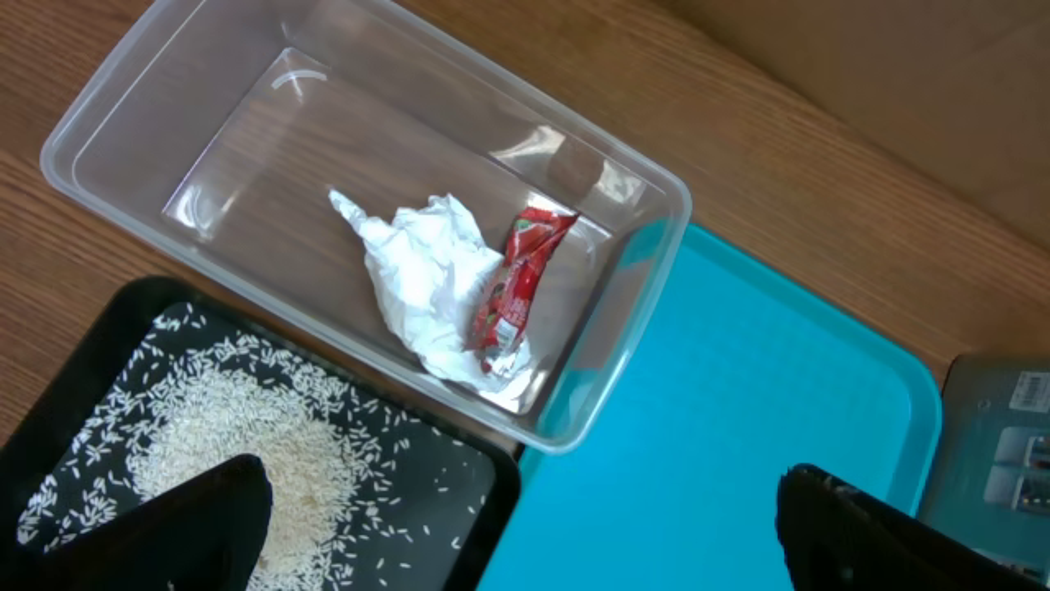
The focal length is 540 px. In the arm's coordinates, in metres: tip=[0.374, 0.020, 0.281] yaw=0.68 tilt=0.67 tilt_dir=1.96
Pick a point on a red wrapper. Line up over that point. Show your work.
Red wrapper: pixel (542, 227)
Spot straight below the gripper: (434, 418)
Offset right in the picture: about 0.071 m
Offset up in the picture: about 0.138 m
Picture right, in the arm's axes = (cos(yaw), sin(yaw)) = (cos(0.68), sin(0.68)) = (0.778, 0.629)
Picture up, in the arm's axes = (-sin(yaw), cos(yaw)) = (-0.629, 0.778)
Move = offset right * picture right + offset up * picture up = 0.071 * (0.778, 0.629) + 0.138 * (-0.629, 0.778) = (-0.032, 0.152) m
New position = tip + move = (0.374, 0.020) + (-0.032, 0.152) = (0.342, 0.172) m
Distance to move = sqrt((-0.032)^2 + 0.152^2) = 0.155 m
Lined up to begin with (within 0.02 m)? 0.155 >= 0.02, so no
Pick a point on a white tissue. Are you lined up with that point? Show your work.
White tissue: pixel (432, 261)
Spot straight below the gripper: (434, 418)
Offset right in the picture: about -0.007 m
Offset up in the picture: about 0.101 m
Picture right, in the arm's axes = (cos(yaw), sin(yaw)) = (cos(0.68), sin(0.68)) = (0.778, 0.629)
Picture up, in the arm's axes = (-sin(yaw), cos(yaw)) = (-0.629, 0.778)
Move = offset right * picture right + offset up * picture up = -0.007 * (0.778, 0.629) + 0.101 * (-0.629, 0.778) = (-0.069, 0.074) m
New position = tip + move = (0.374, 0.020) + (-0.069, 0.074) = (0.305, 0.094) m
Distance to move = sqrt((-0.069)^2 + 0.074^2) = 0.101 m
Lined up (within 0.02 m)? 0.101 >= 0.02, so no
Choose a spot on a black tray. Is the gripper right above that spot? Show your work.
Black tray: pixel (95, 366)
Spot straight below the gripper: (434, 418)
Offset right in the picture: about -0.209 m
Offset up in the picture: about 0.030 m
Picture right, in the arm's axes = (cos(yaw), sin(yaw)) = (cos(0.68), sin(0.68)) = (0.778, 0.629)
Picture up, in the arm's axes = (-sin(yaw), cos(yaw)) = (-0.629, 0.778)
Move = offset right * picture right + offset up * picture up = -0.209 * (0.778, 0.629) + 0.030 * (-0.629, 0.778) = (-0.181, -0.108) m
New position = tip + move = (0.374, 0.020) + (-0.181, -0.108) = (0.193, -0.088) m
Distance to move = sqrt((-0.181)^2 + (-0.108)^2) = 0.211 m
Lined up (within 0.02 m)? 0.211 >= 0.02, so no
